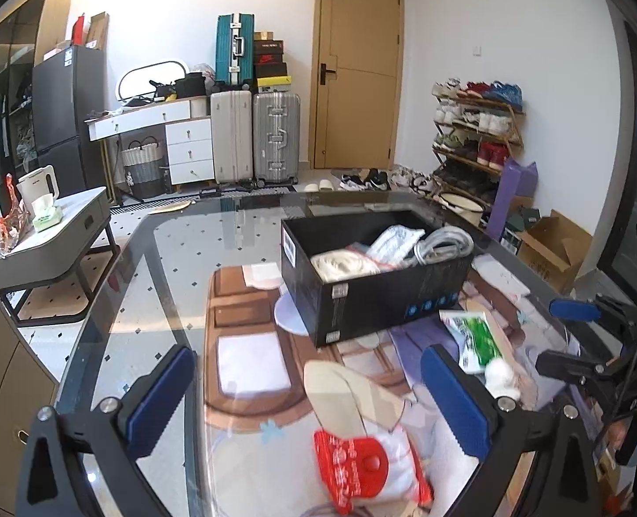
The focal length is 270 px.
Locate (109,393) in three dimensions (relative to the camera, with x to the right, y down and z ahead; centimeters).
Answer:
(-18.6, 11.9, 16.4)

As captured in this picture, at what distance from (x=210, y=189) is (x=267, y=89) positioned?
0.873 metres

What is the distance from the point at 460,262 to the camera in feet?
0.805

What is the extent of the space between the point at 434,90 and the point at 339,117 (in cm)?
100.2

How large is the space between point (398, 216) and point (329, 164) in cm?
240.5

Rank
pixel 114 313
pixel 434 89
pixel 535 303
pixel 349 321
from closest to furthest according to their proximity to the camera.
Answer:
pixel 349 321 → pixel 114 313 → pixel 535 303 → pixel 434 89

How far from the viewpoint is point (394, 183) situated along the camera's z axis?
7.239ft

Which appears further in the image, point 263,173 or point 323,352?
point 263,173

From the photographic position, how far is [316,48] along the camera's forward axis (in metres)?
1.891

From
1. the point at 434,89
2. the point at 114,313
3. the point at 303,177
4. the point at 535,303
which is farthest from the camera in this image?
the point at 303,177

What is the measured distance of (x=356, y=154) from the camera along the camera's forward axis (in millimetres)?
2590

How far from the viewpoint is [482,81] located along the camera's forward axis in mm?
1367

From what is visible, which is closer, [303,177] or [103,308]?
[103,308]

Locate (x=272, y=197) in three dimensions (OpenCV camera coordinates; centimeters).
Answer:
(-10.0, -13.6, 58.2)

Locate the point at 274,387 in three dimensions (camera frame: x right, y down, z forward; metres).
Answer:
(-0.034, 0.101, 0.193)

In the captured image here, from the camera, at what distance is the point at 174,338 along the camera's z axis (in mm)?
231

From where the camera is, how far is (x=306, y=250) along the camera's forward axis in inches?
12.09

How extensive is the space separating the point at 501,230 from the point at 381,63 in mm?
1962

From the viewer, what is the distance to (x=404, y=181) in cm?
213.8

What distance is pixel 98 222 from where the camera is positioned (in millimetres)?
899

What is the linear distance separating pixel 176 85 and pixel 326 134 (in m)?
1.437

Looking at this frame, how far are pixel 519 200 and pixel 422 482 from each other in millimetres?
1629
